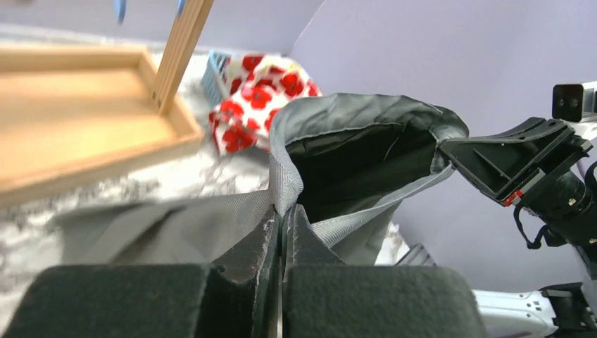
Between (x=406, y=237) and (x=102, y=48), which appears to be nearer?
(x=102, y=48)

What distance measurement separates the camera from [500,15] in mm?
654

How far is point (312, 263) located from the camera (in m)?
0.078

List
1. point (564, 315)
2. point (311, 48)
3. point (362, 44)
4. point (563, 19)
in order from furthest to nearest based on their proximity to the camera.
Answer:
point (311, 48), point (362, 44), point (563, 19), point (564, 315)

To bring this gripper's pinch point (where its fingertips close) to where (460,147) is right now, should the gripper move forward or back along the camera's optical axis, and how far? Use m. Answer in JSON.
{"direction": "forward", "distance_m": 0.173}

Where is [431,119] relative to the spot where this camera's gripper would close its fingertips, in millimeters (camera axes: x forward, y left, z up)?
(170, -144, 75)

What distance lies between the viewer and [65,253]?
40.5 centimetres

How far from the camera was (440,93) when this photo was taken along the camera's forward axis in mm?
769

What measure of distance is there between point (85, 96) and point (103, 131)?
0.077m

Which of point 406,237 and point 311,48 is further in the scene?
point 311,48

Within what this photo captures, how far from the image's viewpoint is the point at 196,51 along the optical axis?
78.6cm

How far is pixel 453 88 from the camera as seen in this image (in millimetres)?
748

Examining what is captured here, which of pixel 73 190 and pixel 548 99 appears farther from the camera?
pixel 548 99

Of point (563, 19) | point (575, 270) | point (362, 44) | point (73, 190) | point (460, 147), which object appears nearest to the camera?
point (460, 147)

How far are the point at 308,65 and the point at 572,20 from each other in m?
0.664

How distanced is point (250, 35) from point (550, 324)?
36.66 inches

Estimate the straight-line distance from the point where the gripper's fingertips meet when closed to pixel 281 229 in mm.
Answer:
37

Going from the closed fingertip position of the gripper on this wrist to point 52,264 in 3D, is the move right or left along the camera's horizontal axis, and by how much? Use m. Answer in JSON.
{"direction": "left", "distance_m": 0.316}

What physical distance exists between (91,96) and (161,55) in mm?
222

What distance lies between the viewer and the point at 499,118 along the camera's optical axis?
700 mm

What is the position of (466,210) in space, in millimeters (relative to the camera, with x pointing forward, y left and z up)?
(790, -431, -98)

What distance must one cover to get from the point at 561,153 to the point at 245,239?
34.9cm

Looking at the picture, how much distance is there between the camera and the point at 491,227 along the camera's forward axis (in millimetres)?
762

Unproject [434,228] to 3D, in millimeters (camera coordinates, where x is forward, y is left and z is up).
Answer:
(856, -376, -158)

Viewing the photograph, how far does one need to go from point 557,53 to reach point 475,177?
0.500 meters

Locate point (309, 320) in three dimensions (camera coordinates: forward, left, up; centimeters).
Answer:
(3.0, -0.1, -1.5)

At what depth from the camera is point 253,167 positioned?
68.3 cm
